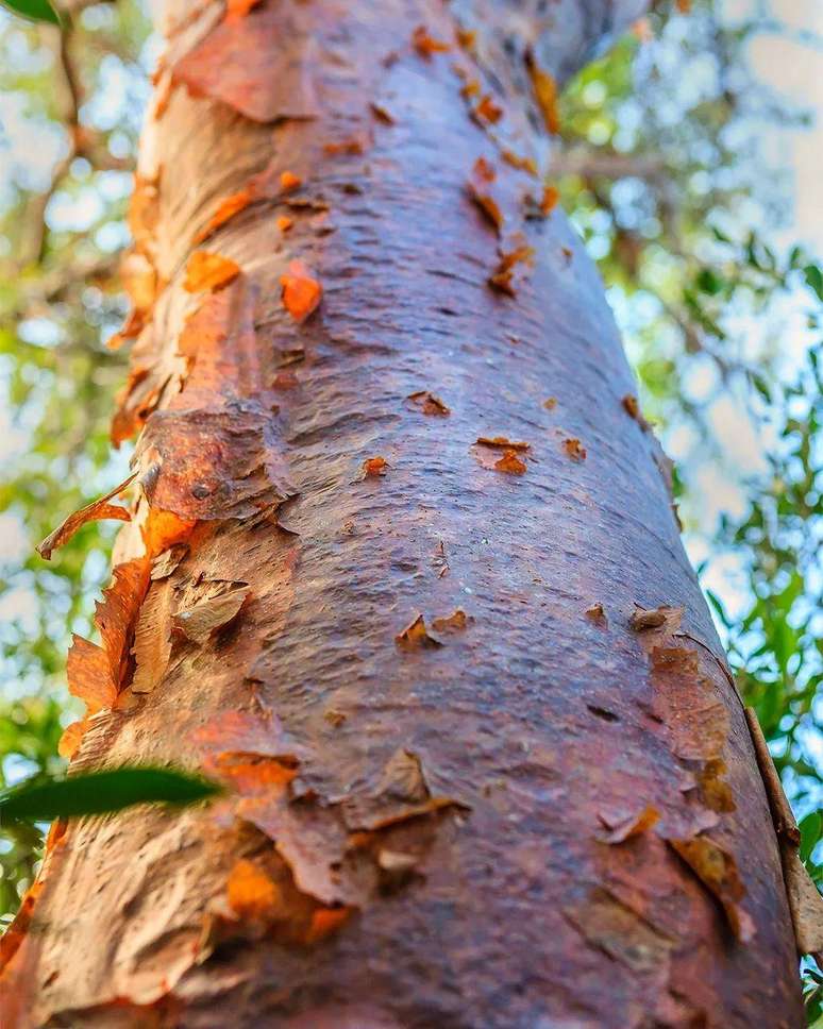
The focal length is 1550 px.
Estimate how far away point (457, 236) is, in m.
1.066
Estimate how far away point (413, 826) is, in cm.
64.9
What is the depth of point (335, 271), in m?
1.000
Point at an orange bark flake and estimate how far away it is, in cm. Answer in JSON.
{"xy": [115, 638], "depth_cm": 81.5}
